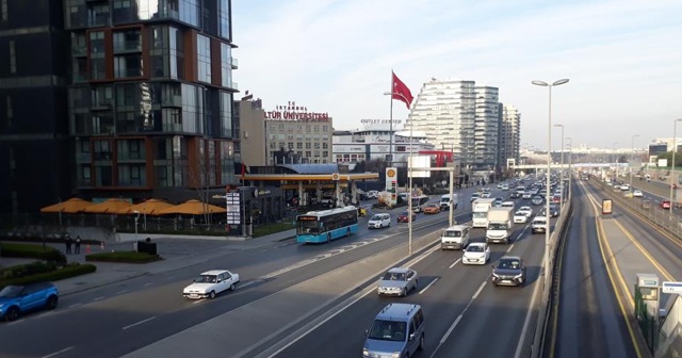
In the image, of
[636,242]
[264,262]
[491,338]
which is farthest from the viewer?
[636,242]

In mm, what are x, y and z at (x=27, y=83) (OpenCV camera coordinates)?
(-36541, -11105, 64938)

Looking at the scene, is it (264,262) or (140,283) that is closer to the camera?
(140,283)

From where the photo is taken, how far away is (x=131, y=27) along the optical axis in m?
62.5

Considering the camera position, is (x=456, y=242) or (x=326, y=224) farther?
(x=326, y=224)

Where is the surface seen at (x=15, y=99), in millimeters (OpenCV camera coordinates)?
(-38088, -9288, 65250)

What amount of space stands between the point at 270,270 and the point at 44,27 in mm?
46549

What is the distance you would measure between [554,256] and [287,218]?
40.5m

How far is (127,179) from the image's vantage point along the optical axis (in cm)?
6500

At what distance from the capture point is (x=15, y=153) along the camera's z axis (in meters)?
66.4

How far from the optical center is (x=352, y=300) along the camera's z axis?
87.9 feet

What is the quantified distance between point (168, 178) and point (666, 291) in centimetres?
5371

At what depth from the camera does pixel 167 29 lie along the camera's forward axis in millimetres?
61688

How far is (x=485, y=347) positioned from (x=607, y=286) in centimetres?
1605

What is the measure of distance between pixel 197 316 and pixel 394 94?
3133 cm

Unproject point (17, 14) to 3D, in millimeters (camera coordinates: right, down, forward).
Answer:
(-37622, -19152, 64875)

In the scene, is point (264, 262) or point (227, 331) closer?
point (227, 331)

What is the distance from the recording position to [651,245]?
47375mm

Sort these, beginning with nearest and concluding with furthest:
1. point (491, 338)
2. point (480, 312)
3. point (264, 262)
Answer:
point (491, 338)
point (480, 312)
point (264, 262)

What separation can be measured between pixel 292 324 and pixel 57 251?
2496 cm

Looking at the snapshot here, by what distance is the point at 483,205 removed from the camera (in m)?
58.9

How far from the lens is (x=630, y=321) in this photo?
80.5 ft

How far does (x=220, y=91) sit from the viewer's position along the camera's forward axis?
70.8 meters
